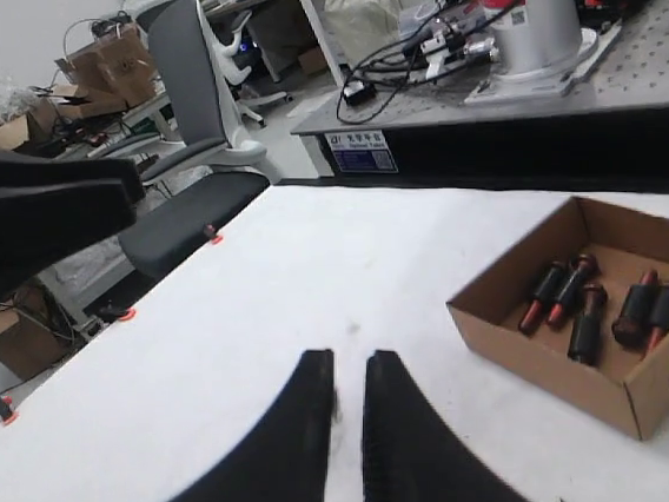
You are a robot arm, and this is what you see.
Operator: I want to know how far the point at [296, 327] is from the point at [78, 19].
A. 138.8 inches B. 483.3 inches C. 259.0 inches
Robot: A
Operator: I want to know how far the point at [378, 22] is from the point at [17, 25].
A. 38.9 inches B. 79.9 inches C. 164.0 inches
Robot: B
Operator: I want to know how far the point at [474, 215] is from the point at [628, 288].
A. 8.0 inches B. 15.8 inches C. 4.1 inches
Robot: A
